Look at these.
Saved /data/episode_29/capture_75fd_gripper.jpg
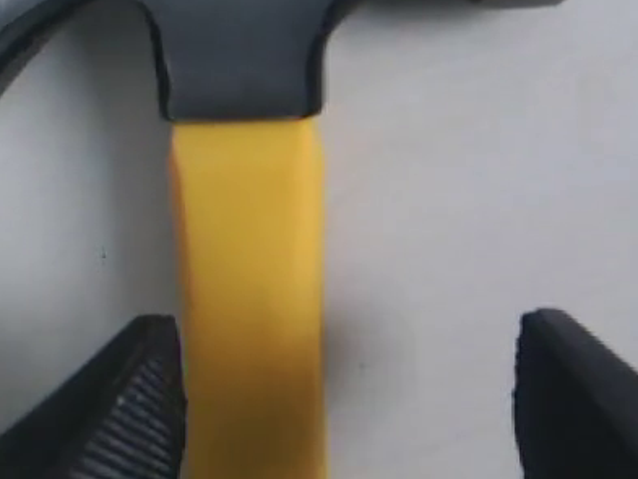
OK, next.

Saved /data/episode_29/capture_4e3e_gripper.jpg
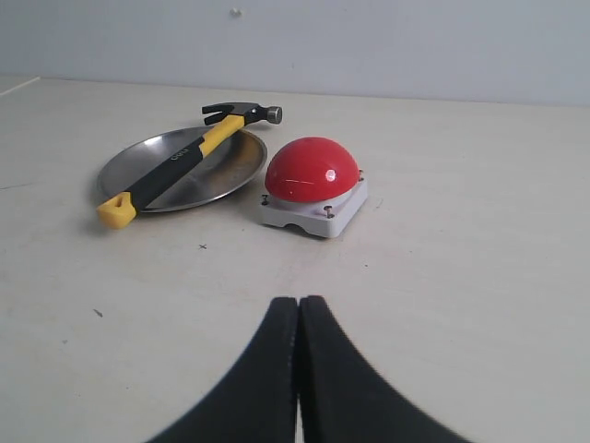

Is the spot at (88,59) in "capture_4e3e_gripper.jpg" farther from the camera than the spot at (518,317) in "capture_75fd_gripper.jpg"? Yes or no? Yes.
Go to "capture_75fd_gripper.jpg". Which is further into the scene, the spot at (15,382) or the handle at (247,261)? The spot at (15,382).
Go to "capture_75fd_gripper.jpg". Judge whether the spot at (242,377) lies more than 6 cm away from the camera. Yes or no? Yes.
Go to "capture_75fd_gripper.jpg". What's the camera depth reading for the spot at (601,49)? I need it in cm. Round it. 14 cm.
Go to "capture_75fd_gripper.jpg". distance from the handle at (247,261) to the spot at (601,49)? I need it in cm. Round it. 7 cm.
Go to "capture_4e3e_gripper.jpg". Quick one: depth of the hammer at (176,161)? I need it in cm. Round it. 50 cm.
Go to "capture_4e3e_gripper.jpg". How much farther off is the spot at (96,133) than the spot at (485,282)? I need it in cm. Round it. 35 cm.
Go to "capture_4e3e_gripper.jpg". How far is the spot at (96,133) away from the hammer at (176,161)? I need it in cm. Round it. 29 cm.
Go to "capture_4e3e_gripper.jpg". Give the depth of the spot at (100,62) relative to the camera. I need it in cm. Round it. 92 cm.
